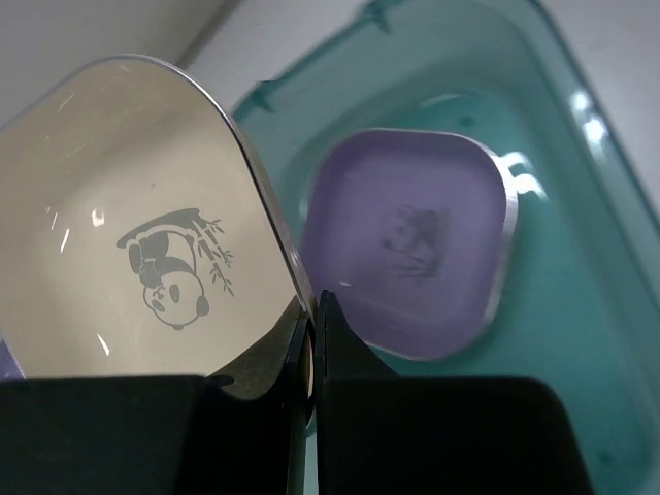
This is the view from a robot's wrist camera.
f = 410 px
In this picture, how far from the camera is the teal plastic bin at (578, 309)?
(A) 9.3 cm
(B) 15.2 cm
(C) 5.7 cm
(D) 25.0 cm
D
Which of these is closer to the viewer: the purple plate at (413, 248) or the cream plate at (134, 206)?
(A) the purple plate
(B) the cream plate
B
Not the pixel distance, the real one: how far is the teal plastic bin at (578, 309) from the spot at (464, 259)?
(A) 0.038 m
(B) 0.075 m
B
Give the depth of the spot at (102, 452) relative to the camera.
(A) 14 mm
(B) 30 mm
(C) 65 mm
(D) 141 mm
B
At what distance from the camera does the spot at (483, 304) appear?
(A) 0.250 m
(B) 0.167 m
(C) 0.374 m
A
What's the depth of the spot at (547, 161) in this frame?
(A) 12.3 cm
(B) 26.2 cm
B
